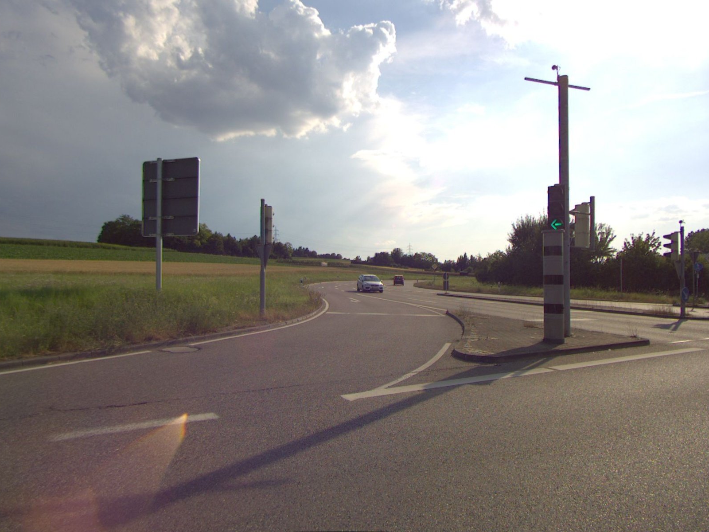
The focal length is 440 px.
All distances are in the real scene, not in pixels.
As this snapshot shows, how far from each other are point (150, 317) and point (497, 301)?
1961 cm

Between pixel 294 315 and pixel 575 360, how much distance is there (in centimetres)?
836

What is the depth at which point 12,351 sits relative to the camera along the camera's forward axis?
22.1 feet

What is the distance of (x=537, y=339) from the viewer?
368 inches

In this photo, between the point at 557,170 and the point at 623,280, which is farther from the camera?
the point at 623,280

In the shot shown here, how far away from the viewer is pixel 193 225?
47.0 ft

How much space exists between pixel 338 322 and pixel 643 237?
1670 inches

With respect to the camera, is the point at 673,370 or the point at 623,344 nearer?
the point at 673,370

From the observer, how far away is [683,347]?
9.43m

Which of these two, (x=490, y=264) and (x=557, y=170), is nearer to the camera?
(x=557, y=170)

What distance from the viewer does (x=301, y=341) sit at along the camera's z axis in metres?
9.17

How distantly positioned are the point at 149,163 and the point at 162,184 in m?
0.91

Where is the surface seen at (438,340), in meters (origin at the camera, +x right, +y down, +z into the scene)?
(1.84, 1.59, 9.66)

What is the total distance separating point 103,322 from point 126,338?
608 millimetres

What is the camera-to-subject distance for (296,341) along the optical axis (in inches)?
354

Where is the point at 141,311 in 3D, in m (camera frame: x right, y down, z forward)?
(-4.30, 0.89, 8.68)

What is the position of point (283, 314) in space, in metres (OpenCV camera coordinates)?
(-2.19, 1.43, 13.40)

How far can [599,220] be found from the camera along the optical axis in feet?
159

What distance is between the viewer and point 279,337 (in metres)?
9.52

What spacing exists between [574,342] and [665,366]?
6.24 feet

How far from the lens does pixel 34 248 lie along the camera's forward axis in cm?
7846

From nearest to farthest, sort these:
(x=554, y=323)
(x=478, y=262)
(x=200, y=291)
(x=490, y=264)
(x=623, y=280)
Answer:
1. (x=554, y=323)
2. (x=200, y=291)
3. (x=623, y=280)
4. (x=490, y=264)
5. (x=478, y=262)

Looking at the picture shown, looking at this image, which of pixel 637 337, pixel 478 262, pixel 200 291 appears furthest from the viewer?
pixel 478 262
